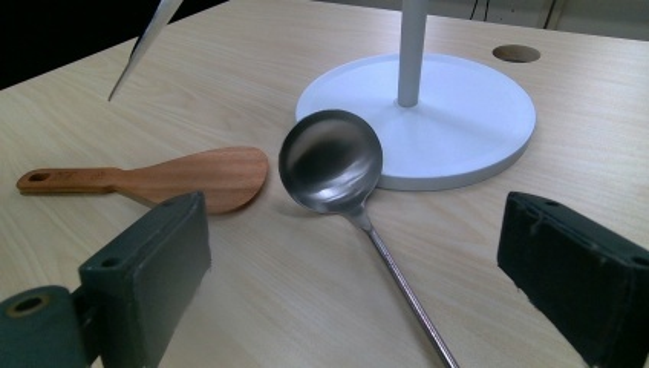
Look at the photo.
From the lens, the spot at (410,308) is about 175 millimetres away.
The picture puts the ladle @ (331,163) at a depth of 222 millimetres.
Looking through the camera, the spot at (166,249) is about 70 millimetres away.
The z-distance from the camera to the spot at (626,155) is 241 millimetres.
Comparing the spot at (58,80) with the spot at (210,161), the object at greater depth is the spot at (58,80).
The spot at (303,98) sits 326 millimetres from the camera.
